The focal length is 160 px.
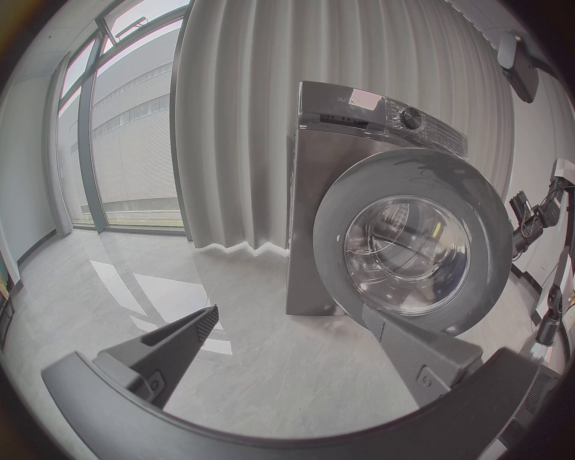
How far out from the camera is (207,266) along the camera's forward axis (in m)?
0.945

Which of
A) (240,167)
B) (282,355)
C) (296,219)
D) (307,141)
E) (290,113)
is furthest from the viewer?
(240,167)

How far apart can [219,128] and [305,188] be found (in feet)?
2.377

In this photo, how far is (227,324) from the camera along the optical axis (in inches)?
23.75

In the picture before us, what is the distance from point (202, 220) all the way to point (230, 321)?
71.0 cm

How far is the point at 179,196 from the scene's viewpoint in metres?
0.986

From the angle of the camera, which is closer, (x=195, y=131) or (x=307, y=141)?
(x=307, y=141)

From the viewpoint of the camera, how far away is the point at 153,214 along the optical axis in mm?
1209

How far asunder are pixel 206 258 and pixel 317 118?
1056 millimetres

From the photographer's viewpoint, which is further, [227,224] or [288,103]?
[227,224]

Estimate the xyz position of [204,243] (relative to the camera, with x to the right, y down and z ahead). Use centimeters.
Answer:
(-62.1, 10.0, 108.9)

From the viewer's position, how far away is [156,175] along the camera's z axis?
996 mm

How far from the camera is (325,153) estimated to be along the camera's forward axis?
35.6cm

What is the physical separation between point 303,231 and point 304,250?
6.6 centimetres

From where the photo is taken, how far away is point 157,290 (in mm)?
708

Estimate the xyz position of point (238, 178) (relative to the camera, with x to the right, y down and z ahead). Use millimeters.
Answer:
(-310, -319, 930)

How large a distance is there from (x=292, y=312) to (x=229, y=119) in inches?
41.95

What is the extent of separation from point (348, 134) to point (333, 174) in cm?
10.9

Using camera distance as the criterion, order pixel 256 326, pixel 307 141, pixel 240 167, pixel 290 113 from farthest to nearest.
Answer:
pixel 240 167, pixel 290 113, pixel 256 326, pixel 307 141

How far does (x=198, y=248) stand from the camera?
1.072 m

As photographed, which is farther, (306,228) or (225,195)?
(225,195)

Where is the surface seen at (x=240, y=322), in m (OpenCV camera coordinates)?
(-0.210, 0.419, 0.620)

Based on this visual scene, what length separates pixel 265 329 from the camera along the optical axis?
0.601 metres
